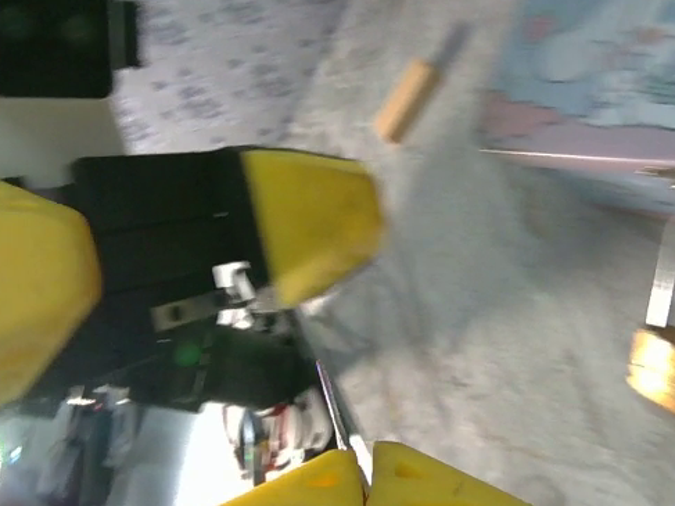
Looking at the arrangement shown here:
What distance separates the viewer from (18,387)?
4.59 inches

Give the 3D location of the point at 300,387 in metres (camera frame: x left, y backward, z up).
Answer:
(0.029, -0.416, -0.104)

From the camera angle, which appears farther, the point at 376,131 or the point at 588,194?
the point at 376,131

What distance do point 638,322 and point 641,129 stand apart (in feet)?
0.30

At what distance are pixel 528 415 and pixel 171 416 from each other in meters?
0.57

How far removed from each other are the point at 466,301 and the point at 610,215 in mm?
91

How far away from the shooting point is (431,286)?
1.081ft

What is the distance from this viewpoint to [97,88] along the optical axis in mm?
177

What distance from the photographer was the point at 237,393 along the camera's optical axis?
40.2 cm

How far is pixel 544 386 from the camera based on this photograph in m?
0.24

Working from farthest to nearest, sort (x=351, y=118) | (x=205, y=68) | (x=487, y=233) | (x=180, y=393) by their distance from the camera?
(x=205, y=68), (x=351, y=118), (x=180, y=393), (x=487, y=233)

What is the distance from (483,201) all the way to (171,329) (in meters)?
0.20

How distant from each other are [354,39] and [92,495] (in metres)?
0.80

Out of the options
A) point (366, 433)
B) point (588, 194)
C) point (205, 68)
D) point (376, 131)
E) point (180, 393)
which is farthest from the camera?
point (205, 68)

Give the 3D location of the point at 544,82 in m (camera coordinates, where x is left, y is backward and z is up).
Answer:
(-0.074, -0.191, 0.061)

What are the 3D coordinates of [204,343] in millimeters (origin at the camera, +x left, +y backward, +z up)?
(94, -385, -64)

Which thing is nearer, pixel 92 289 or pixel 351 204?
pixel 92 289

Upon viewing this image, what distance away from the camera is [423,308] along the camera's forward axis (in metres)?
0.33

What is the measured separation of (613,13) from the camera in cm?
17.4

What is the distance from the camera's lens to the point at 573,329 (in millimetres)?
235

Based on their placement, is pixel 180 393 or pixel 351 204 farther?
pixel 180 393

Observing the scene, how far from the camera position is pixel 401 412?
31.8cm

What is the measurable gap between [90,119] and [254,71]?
0.49 m
